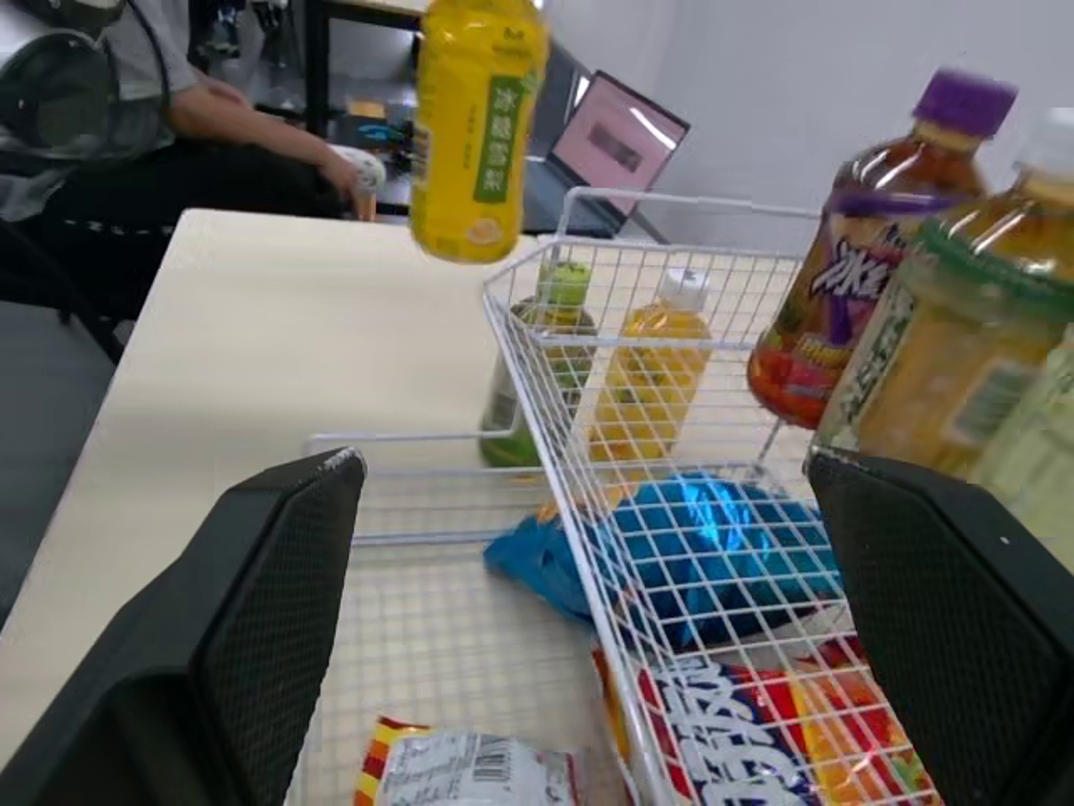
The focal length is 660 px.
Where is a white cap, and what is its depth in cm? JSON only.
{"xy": [683, 286], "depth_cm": 42.2}
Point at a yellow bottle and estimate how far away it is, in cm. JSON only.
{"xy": [487, 46], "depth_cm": 25.3}
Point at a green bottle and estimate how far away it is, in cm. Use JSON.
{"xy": [554, 311], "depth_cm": 38.1}
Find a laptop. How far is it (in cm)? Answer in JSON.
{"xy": [616, 143], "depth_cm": 123.5}
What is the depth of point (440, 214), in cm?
29.8
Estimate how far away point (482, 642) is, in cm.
38.8
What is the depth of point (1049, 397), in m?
0.184
